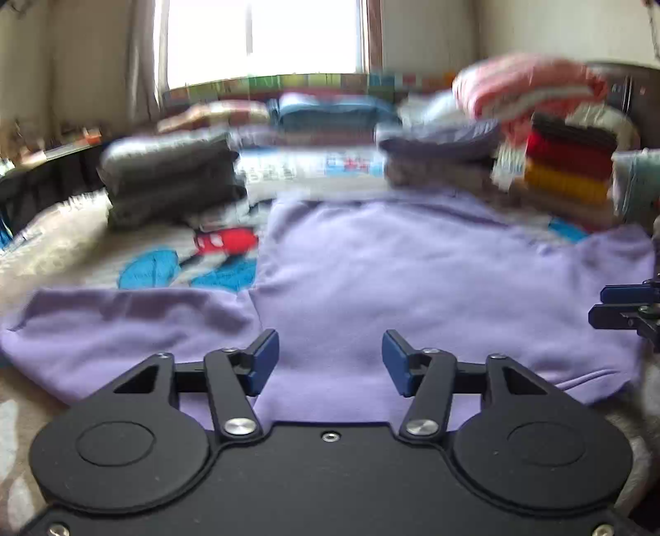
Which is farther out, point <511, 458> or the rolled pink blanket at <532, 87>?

rolled pink blanket at <532, 87>

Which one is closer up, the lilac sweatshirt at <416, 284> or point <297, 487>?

point <297, 487>

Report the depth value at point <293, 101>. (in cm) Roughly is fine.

129

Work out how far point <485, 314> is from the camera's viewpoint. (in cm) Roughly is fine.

21

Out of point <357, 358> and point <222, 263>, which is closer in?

point <357, 358>

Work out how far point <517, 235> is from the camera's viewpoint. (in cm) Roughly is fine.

35

